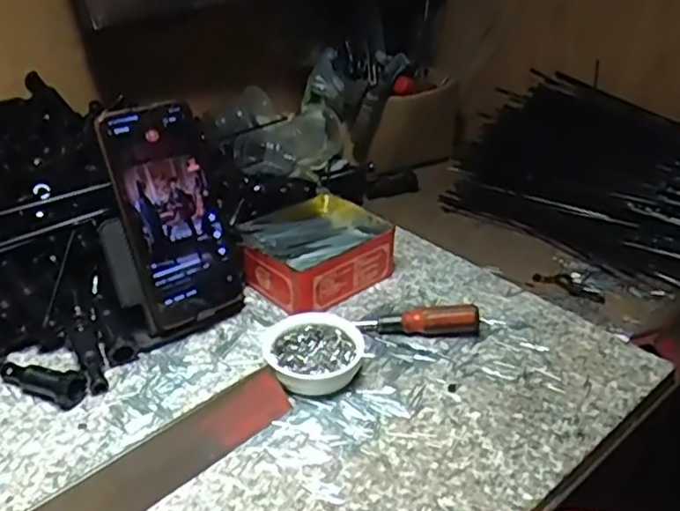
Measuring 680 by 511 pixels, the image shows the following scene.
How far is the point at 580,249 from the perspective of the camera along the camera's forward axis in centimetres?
71.2

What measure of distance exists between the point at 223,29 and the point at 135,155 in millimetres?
284

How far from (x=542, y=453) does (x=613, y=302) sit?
0.247m

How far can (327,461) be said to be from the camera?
0.426 m

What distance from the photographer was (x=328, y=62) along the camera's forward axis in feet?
2.754

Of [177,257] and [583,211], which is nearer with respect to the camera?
[177,257]

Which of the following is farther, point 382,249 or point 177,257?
point 382,249

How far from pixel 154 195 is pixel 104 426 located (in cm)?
17.5

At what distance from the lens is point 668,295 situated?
2.072ft

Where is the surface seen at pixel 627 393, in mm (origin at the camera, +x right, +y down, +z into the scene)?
(211, 101, 484)

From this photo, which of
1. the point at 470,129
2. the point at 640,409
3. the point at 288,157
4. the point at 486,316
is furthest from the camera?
the point at 470,129

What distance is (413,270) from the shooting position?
2.077ft

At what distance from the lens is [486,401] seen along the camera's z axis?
47.7 centimetres

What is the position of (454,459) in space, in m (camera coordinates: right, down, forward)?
(0.074, 0.133, 0.429)

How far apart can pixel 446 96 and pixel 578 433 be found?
571 mm

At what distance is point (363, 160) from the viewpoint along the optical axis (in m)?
0.850

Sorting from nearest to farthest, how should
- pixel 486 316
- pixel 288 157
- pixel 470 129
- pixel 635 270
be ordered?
pixel 486 316
pixel 635 270
pixel 288 157
pixel 470 129

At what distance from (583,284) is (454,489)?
322 millimetres

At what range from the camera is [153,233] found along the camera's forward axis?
20.02 inches

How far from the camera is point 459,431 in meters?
0.451

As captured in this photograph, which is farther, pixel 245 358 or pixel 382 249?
pixel 382 249

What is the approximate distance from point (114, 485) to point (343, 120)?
21.79 inches

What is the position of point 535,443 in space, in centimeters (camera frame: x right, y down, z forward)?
(13.1, 12.6, 44.2)
